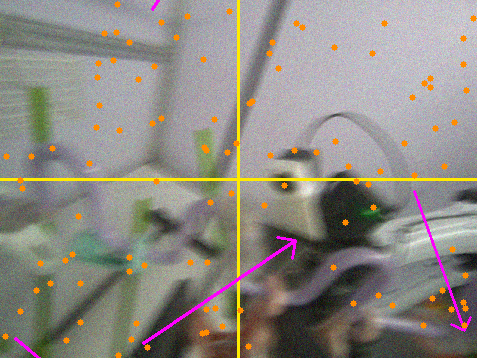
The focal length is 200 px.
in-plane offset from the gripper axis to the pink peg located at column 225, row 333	left by 3 millimeters, then down by 1 millimeter
